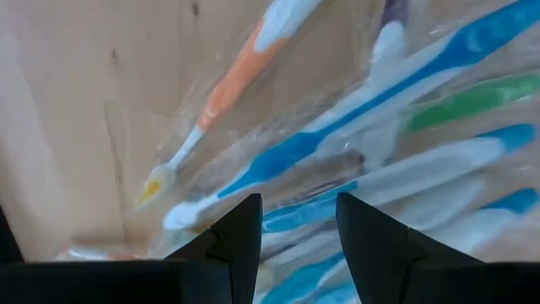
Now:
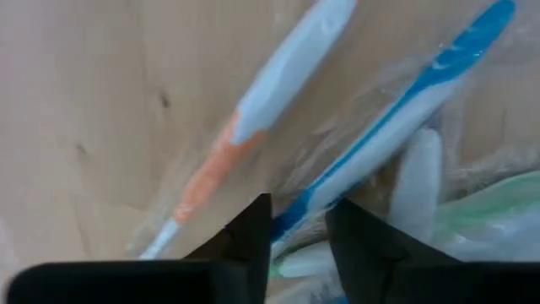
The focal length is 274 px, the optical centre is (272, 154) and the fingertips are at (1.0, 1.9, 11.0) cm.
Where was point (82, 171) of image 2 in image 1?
[114, 76]
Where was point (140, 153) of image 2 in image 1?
[169, 60]
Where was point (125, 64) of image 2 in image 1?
out of view
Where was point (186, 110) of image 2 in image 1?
[214, 19]
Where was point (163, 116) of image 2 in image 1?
[192, 24]
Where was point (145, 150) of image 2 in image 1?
[174, 58]
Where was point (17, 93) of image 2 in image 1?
out of view
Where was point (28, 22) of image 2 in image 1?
out of view
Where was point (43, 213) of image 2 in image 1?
[77, 114]
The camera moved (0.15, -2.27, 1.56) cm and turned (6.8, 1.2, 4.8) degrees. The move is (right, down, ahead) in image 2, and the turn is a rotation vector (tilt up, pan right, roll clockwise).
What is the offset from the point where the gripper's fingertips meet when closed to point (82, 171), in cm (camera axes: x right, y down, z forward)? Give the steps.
In image 1: (114, 76)
Lens distortion: small
Corrected for the turn = (114, 76) rotated by (-6.8, -1.2, -4.8) degrees = (105, 123)
Disparity in y = 123 - 171 = -48 px
Pixels from centre = 123 - 154 = -31 px
Depth = (focal length · move down - pixels from centre · move ahead) / disparity = (274 · (-2.27) - (-31) · 1.56) / (-48) = (-621.98 - (-48.36)) / (-48) = -573.62 / (-48) = 12.0 cm
Right of the camera = (x - centre x) · depth / focal length = (82 - 272) · 12.0 / 274 = -8.3 cm
Down from the camera = (y - centre y) · depth / focal length = (171 - 154) · 12.0 / 274 = 0.7 cm
From the fingertips = (right, down, depth) - fingertips = (-8.3, 0.7, 12.0) - (1.0, 1.9, 11.0) = (-9.3, -1.2, 1.0) cm
If I closed now, would that point be between the fingertips? no
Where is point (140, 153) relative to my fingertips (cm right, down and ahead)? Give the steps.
In image 1: (169, 60)
Lens distortion: small
Corrected for the turn = (169, 60) rotated by (-6.8, -1.2, -4.8) degrees = (160, 103)
Disparity in y = 103 - 153 = -50 px
Pixels from centre = 103 - 154 = -51 px
Depth = (focal length · move down - pixels from centre · move ahead) / disparity = (274 · (-2.27) - (-51) · 1.56) / (-50) = (-621.98 - (-79.56)) / (-50) = -542.42 / (-50) = 10.8 cm
Right of the camera = (x - centre x) · depth / focal length = (140 - 272) · 10.8 / 274 = -5.2 cm
Down from the camera = (y - centre y) · depth / focal length = (153 - 154) · 10.8 / 274 = 0.0 cm
From the fingertips = (right, down, depth) - fingertips = (-5.2, 0.0, 10.8) - (1.0, 1.9, 11.0) = (-6.2, -1.9, -0.2) cm
If I closed now, would that point be between the fingertips? no
